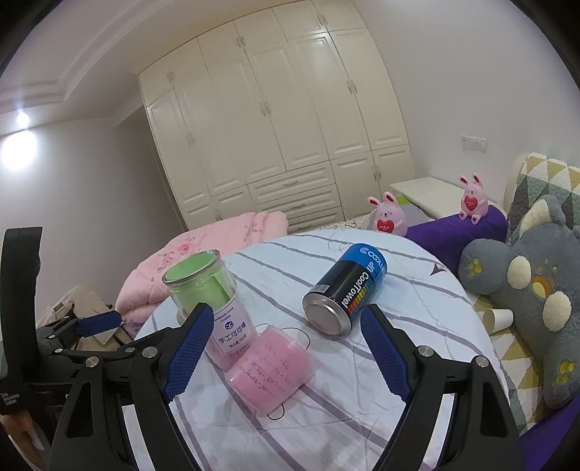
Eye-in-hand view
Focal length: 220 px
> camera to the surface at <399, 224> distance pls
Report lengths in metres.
Approximately 0.614 m
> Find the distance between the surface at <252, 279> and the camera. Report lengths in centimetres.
Approximately 42.1 cm
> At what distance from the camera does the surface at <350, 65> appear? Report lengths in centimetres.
Approximately 143.9 cm
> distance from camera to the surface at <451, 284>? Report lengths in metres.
Approximately 0.235 m
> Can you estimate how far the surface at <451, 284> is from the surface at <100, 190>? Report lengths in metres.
Approximately 3.173 m
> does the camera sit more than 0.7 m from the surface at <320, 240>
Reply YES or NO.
NO
